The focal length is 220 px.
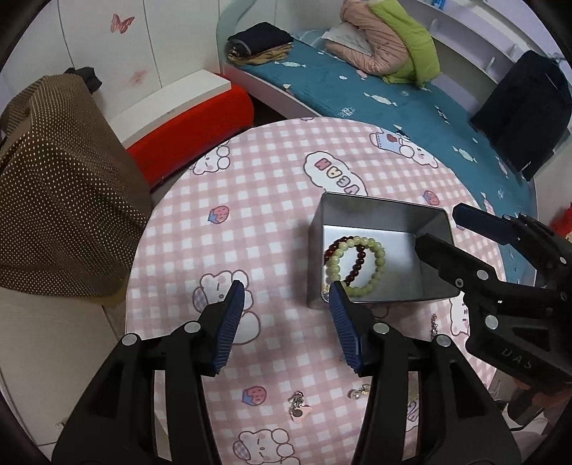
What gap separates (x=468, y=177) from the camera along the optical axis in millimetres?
687

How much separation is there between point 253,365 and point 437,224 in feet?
0.788

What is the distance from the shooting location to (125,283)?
657 mm

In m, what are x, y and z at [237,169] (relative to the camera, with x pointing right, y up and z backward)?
(-0.063, 0.078, -0.268)

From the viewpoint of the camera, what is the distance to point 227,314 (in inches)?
3.48

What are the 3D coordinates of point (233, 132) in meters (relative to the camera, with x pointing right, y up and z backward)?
(-0.286, 0.522, -1.075)

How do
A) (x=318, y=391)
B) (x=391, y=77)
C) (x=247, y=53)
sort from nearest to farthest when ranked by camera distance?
(x=318, y=391), (x=247, y=53), (x=391, y=77)

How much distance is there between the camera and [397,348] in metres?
0.062

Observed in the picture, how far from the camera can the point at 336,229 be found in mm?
241

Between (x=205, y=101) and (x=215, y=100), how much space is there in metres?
0.050

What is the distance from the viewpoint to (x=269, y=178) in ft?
0.870

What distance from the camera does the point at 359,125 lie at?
32.2 centimetres

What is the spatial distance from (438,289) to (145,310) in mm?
315

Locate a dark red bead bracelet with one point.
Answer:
(359, 267)

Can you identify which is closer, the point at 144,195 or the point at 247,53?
the point at 144,195

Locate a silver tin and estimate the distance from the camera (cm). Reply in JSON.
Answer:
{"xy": [379, 206], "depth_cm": 19.4}

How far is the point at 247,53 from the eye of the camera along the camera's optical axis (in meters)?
0.801

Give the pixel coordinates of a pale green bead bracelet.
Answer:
(381, 256)

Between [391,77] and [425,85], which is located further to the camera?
[425,85]

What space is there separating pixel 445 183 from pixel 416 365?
1.122 feet
